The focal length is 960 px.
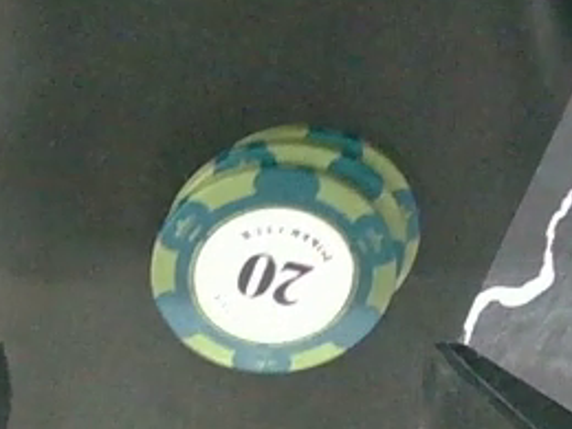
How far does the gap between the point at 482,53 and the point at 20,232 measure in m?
0.08

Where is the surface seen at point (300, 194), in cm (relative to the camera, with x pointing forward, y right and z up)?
(15.0, 0.2, 0.3)

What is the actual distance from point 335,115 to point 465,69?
0.069ft

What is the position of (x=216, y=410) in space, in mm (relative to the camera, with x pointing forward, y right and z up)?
(184, -14, -38)

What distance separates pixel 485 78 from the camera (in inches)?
5.93

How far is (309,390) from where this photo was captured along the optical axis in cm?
18.3

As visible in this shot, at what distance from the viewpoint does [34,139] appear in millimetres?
152

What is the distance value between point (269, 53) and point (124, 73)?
23 mm

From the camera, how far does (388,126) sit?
0.507 ft

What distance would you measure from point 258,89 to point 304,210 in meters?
0.02

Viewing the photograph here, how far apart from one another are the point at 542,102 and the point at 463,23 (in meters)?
0.02

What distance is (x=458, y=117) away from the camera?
0.506 feet

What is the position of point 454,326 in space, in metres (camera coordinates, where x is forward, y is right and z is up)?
(0.177, 0.031, -0.021)

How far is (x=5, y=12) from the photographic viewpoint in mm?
141

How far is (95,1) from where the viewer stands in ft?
0.46

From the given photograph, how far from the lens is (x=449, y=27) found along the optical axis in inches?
5.74

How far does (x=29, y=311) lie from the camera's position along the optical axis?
0.17 meters

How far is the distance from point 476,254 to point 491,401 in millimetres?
55
